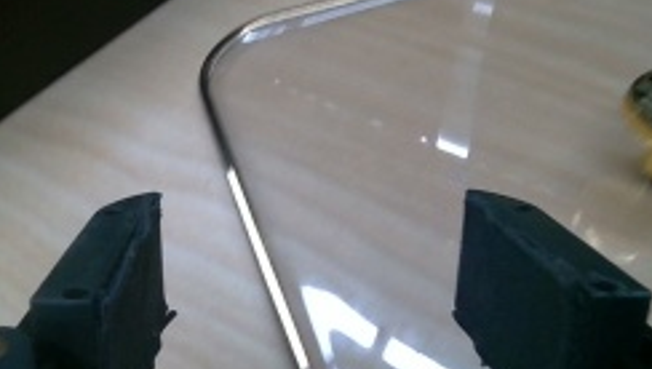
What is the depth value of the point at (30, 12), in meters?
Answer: 0.205 meters from the camera.
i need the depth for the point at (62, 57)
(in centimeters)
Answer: The point at (62, 57) sits about 22.5 centimeters away.
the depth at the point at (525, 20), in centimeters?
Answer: 24.3 centimeters.
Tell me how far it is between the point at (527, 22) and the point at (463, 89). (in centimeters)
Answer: It's about 5.0 centimeters.
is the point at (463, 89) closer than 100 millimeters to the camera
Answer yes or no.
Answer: No.
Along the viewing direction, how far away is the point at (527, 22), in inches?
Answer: The point at (527, 22) sits about 9.5 inches away.
